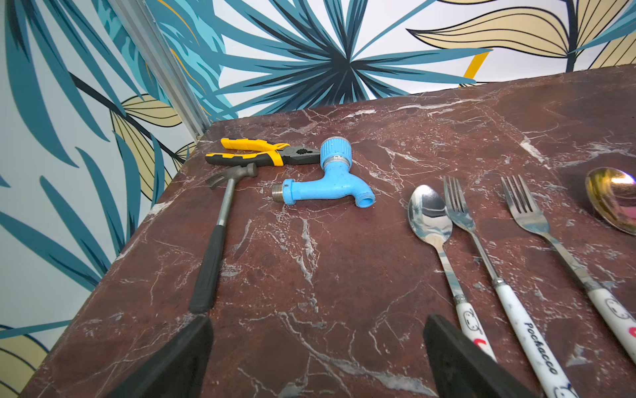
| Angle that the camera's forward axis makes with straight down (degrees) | 44 |
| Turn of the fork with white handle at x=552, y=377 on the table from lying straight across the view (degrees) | 89 |
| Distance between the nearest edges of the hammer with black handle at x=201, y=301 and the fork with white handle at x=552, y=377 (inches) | 8.3 |
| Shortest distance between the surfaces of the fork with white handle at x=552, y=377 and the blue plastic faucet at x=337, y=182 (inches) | 2.6 |
